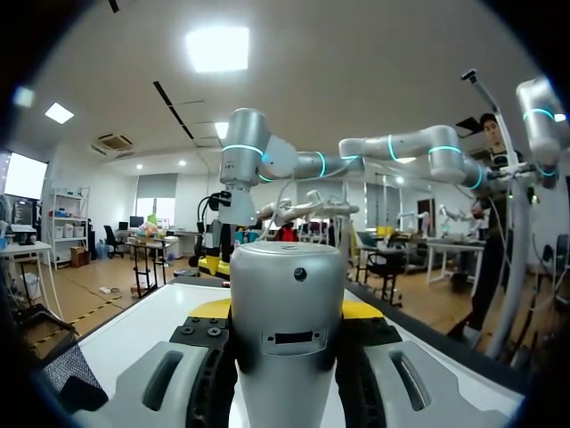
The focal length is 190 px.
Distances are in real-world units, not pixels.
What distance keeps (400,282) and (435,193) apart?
3.008 meters

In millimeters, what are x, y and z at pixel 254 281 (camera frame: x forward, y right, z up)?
(68, -13, -23)

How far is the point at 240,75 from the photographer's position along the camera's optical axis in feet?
5.331

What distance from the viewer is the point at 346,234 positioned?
2.214m

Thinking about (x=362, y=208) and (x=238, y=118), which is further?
(x=362, y=208)

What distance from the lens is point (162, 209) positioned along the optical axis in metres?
4.155

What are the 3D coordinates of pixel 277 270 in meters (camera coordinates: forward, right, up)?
(0.067, -0.004, -0.018)

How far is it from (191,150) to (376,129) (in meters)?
3.697

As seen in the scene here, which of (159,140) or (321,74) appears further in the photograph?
(159,140)

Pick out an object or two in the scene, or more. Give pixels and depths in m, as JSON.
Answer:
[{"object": "probe", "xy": [288, 311], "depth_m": 0.065}]

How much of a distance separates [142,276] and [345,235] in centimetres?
310.8

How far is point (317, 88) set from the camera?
191.8cm

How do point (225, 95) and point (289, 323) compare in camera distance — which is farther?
point (225, 95)

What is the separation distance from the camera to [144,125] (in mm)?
2187

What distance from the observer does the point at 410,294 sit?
7.376 feet

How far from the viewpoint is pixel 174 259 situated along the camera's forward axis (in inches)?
167.52

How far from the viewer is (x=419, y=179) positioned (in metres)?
4.427

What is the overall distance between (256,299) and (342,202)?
2.042 m
